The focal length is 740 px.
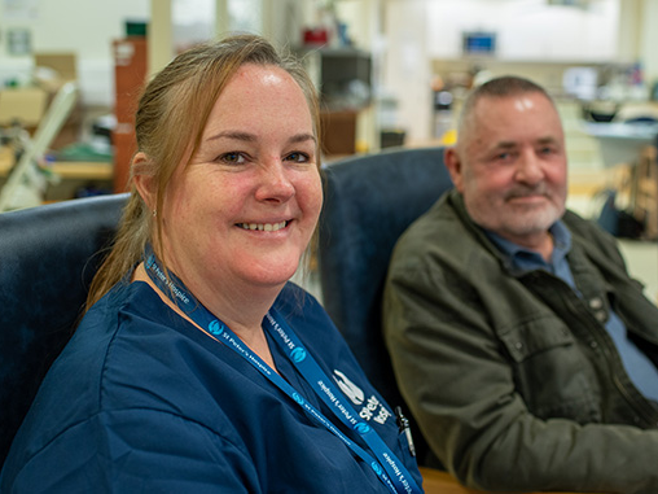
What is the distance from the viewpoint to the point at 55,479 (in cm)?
65

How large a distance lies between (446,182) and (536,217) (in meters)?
0.28

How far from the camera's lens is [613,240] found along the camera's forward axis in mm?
1771

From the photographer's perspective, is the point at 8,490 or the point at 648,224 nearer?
the point at 8,490

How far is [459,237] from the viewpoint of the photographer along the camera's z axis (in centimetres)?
148

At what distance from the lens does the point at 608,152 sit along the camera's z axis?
6.33m

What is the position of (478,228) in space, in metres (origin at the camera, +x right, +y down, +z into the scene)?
(0.31, -0.04, 1.52)

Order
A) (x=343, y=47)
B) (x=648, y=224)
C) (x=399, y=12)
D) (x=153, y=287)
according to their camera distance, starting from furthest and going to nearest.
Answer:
(x=399, y=12)
(x=648, y=224)
(x=343, y=47)
(x=153, y=287)

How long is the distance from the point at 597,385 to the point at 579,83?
388 inches

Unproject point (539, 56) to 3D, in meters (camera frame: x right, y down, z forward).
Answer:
(3.16, -2.86, 11.06)

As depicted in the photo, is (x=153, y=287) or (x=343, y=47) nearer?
(x=153, y=287)

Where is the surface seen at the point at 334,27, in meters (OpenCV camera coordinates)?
(0.04, -1.47, 5.00)

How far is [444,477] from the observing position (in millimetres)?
1291

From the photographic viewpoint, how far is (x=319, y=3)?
540 cm

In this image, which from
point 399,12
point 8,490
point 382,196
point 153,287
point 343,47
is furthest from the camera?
point 399,12

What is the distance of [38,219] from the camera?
96cm

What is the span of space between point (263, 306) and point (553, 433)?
2.05 ft

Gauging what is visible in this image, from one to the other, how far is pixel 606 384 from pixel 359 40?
6.44 metres

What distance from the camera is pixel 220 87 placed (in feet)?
2.80

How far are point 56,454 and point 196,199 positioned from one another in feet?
1.04

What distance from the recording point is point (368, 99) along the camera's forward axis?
202 inches

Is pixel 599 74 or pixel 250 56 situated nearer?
pixel 250 56

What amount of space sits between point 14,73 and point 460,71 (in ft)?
24.3
